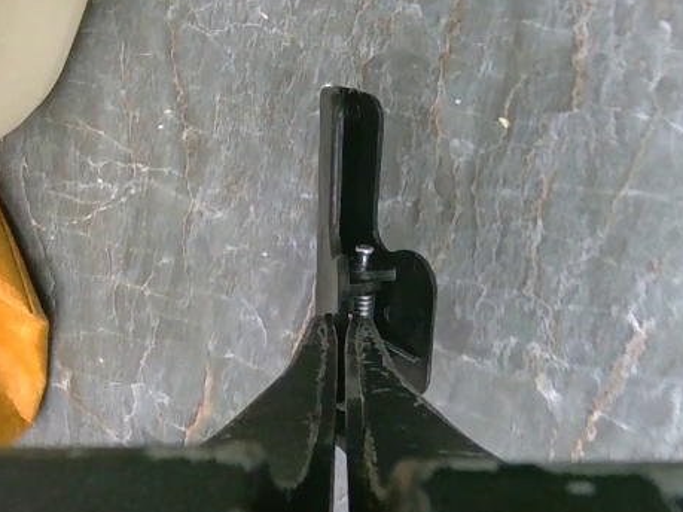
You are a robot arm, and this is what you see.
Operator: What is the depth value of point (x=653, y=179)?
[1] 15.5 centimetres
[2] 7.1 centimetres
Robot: 1
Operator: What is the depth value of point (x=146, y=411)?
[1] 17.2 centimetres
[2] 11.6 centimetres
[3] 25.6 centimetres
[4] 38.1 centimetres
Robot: 3
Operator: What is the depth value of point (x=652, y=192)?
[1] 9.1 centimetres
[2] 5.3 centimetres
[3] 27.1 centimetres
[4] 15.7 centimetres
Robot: 4
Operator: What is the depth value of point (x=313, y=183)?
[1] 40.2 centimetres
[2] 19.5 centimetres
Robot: 2
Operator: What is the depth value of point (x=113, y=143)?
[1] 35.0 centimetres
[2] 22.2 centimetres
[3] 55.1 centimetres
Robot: 2
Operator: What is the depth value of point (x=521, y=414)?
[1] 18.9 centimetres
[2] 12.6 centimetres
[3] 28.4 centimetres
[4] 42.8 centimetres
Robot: 1
